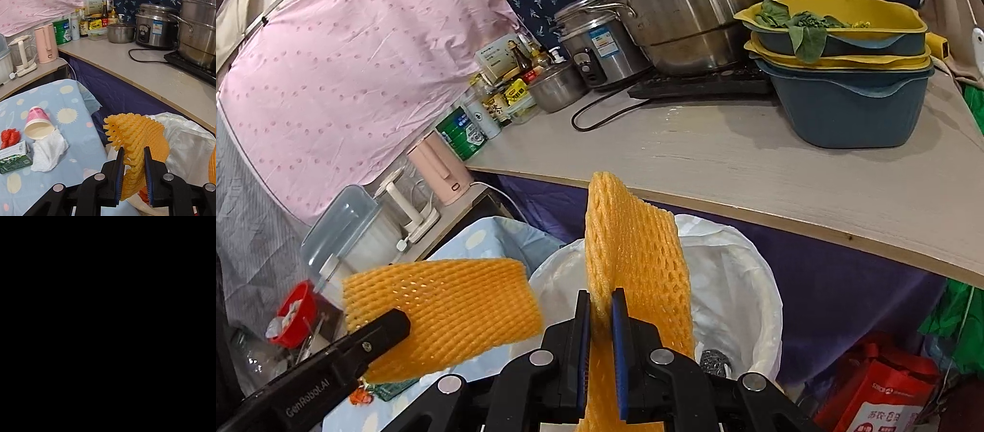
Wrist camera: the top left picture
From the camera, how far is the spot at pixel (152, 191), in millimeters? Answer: 64
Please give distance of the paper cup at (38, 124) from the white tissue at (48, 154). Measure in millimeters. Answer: 78
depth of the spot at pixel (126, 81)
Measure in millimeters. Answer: 467
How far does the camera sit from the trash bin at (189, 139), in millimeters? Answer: 313
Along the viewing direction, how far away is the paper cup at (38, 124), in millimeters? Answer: 307
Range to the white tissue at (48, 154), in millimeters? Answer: 279
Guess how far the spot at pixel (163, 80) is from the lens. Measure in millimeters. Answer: 439
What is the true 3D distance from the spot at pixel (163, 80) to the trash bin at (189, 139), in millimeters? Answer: 223
